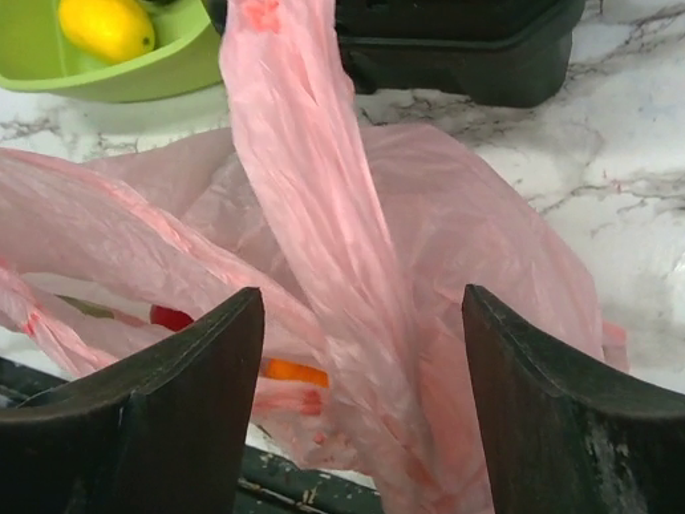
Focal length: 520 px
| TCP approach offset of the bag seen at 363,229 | 13 mm |
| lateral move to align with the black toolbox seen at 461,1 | Right by 39 mm |
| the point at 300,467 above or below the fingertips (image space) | Below |
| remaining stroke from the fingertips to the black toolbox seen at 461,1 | 129 mm |
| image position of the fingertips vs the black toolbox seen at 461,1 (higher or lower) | Lower |
